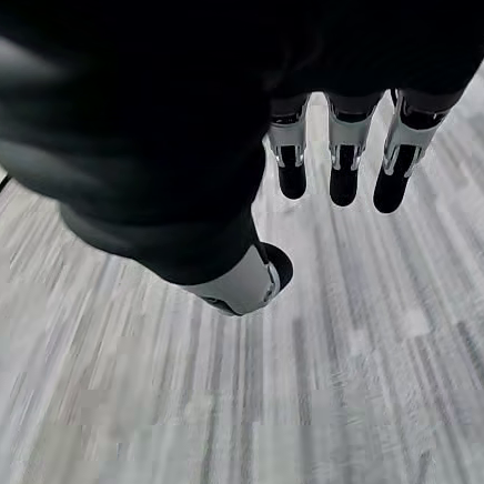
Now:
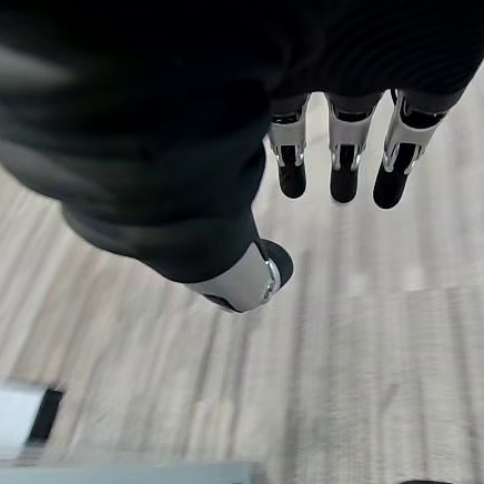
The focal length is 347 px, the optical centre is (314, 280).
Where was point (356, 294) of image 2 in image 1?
[358, 353]
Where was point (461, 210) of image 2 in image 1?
[445, 241]
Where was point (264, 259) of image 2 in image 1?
on the gripper
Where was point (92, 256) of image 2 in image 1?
[84, 374]
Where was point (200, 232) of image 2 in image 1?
on the gripper
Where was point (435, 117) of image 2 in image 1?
on the gripper
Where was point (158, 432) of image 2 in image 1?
out of view
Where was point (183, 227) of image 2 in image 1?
on the gripper
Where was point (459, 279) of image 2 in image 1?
[463, 312]
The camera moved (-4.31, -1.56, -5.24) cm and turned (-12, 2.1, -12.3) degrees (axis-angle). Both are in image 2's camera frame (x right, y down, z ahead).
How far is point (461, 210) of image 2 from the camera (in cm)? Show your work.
Match in image 1: (445, 241)
Lens distortion: small
Corrected for the turn = (445, 241) rotated by (12, -2.1, 12.3) degrees = (449, 195)
Disparity in y = 195 - 210 = -15 px
Pixels from centre = 195 - 280 = -85 px
Depth = (focal length × move down - pixels from centre × move ahead) / disparity = (347 × (-1.56) - (-85) × (-5.24)) / (-15) = (-541.32 - 445.4) / (-15) = -986.72 / (-15) = 65.8 cm
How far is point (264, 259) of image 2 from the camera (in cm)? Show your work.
Match in image 1: it moves with the camera, so can't triangulate
Depth by eye ≈ 9.4 cm
